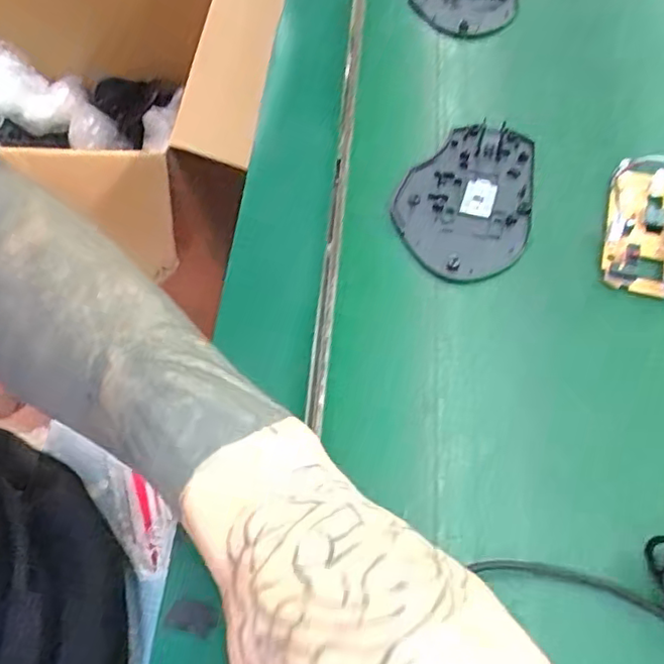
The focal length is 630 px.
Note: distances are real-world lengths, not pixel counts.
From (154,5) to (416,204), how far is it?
29.22 inches

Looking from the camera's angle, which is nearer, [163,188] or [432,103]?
[432,103]

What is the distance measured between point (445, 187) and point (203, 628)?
9.93 inches

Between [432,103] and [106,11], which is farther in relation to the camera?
[106,11]

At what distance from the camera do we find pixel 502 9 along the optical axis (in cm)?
44.2

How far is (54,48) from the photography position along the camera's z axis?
102.4 cm

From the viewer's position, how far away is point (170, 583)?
0.25m

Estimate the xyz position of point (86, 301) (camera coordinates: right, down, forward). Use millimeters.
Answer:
(-98, -12, 253)

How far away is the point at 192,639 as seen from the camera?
242 mm

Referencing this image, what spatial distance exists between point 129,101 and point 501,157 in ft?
2.38

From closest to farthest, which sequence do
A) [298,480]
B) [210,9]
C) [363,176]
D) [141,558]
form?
[298,480], [141,558], [363,176], [210,9]

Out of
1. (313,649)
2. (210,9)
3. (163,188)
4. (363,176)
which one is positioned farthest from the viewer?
(210,9)

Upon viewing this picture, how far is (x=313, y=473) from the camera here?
0.695 ft

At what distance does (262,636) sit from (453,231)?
0.772ft

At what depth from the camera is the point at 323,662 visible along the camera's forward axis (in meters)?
0.16

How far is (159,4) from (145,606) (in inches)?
32.50

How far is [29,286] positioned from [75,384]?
4.8 centimetres

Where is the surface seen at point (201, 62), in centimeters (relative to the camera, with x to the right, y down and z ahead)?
(-19.9, -41.0, 96.2)

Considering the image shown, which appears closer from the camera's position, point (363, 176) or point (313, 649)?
point (313, 649)

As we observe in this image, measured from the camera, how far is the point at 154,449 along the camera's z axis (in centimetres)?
21.7

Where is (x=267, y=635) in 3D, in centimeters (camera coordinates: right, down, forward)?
(-1.8, 8.3, 17.4)

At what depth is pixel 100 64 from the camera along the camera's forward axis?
1.02 metres

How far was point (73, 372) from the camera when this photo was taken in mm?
238
